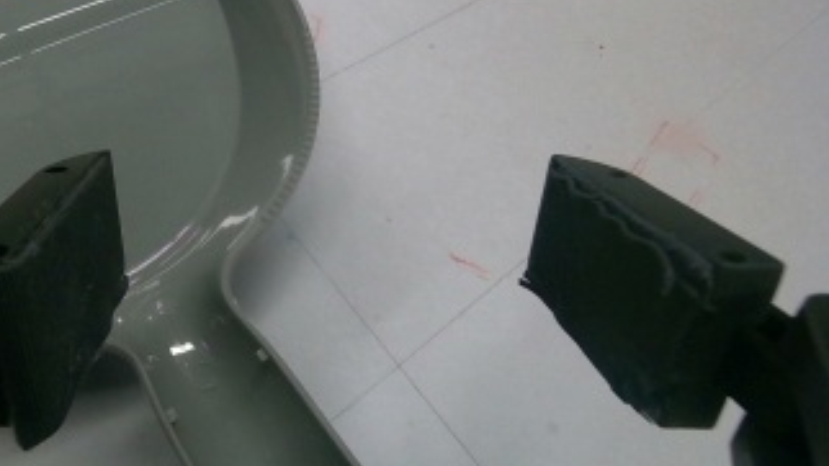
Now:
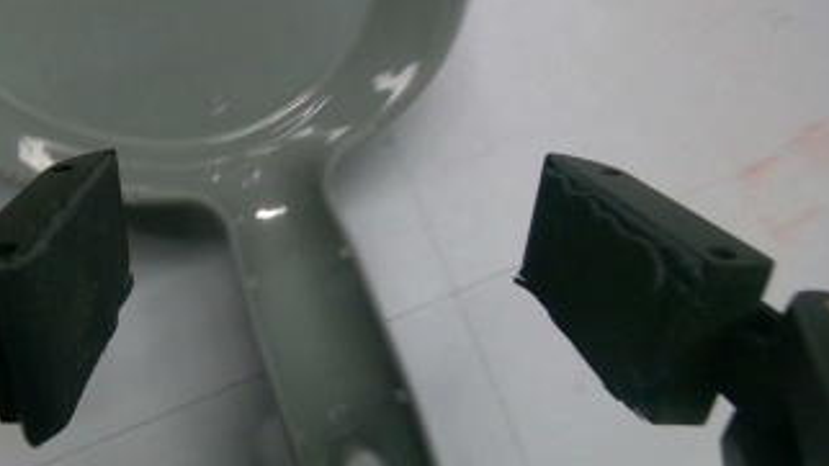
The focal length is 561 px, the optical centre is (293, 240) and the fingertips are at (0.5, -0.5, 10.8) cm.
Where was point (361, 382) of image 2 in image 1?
out of view
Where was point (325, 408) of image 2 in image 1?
out of view
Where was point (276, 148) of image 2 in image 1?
[174, 272]
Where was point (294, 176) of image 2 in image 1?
[196, 296]
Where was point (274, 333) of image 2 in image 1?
out of view
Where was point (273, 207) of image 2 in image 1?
[183, 344]
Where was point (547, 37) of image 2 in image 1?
[409, 107]
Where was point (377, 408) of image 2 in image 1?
out of view
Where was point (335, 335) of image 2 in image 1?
[278, 448]
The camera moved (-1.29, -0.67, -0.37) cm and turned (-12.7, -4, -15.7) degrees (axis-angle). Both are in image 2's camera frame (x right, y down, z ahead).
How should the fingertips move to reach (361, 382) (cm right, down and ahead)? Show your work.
In image 1: out of view, so can't triangulate
Depth by eye ≈ 12.9 cm
Right of the camera = (x - centre x) × depth / focal length = (361 - 293) × 12.9 / 561 = 1.6 cm
Down from the camera = (y - centre y) × depth / focal length = (382 - 240) × 12.9 / 561 = 3.3 cm
From the fingertips = (right, down, depth) - fingertips = (1.6, 3.3, 12.9) - (0.5, -0.5, 10.8) = (1.1, 3.8, 2.1) cm
Between the fingers? no
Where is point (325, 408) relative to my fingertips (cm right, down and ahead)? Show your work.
In image 1: out of view, so can't triangulate
Depth by eye ≈ 12.9 cm
Right of the camera = (x - centre x) × depth / focal length = (325 - 293) × 12.9 / 561 = 0.7 cm
Down from the camera = (y - centre y) × depth / focal length = (408 - 240) × 12.9 / 561 = 3.9 cm
From the fingertips = (right, down, depth) - fingertips = (0.7, 3.9, 12.9) - (0.5, -0.5, 10.8) = (0.2, 4.4, 2.1) cm
Between the fingers? no
